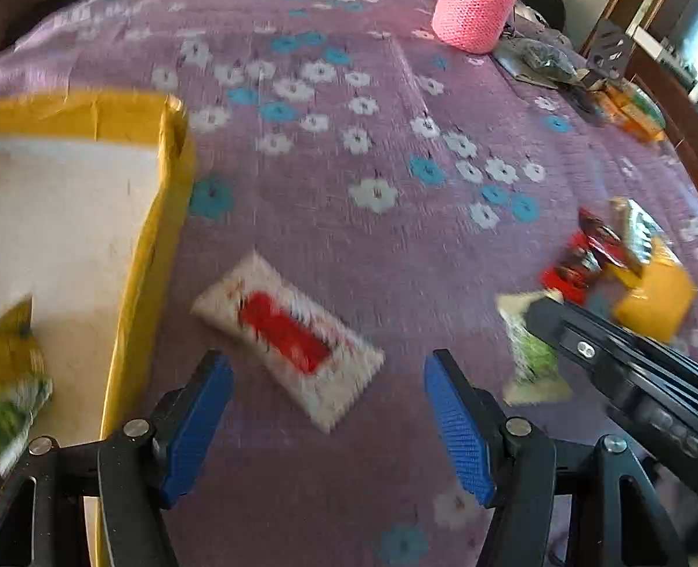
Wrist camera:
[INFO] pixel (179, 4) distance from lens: 25.3 cm.
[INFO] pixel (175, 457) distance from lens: 6.8 cm.
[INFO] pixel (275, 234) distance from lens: 16.5 cm.
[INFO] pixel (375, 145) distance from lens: 20.5 cm.
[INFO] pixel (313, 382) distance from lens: 13.5 cm.
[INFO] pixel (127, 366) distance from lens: 9.2 cm.
